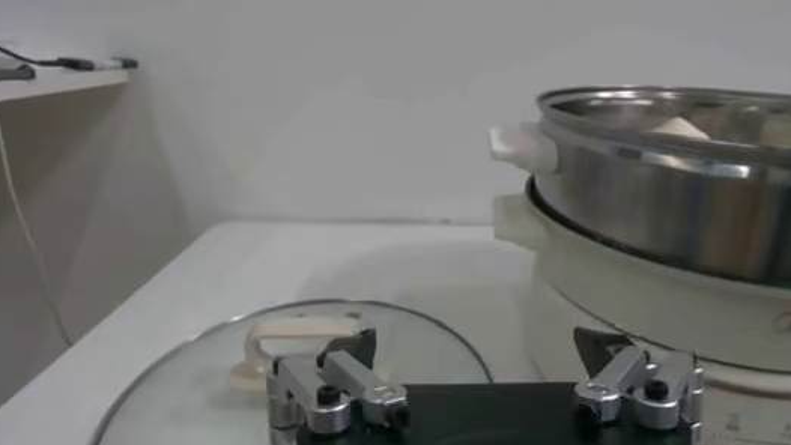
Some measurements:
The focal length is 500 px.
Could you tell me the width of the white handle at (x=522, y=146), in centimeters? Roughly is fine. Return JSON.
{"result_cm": 5}
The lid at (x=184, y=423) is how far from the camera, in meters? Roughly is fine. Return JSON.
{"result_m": 0.36}
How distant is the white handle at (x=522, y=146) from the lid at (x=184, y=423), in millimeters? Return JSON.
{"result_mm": 315}
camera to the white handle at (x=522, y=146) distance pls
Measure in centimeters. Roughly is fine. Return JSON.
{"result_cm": 35}
